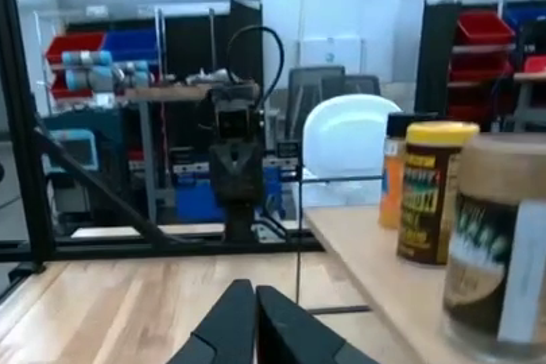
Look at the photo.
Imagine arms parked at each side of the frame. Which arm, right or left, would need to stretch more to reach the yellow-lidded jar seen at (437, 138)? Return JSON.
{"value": "left"}
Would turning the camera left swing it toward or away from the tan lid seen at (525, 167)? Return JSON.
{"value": "away from"}
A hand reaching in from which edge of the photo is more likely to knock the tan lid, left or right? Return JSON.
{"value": "right"}
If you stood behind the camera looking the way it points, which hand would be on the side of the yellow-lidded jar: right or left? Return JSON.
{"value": "right"}
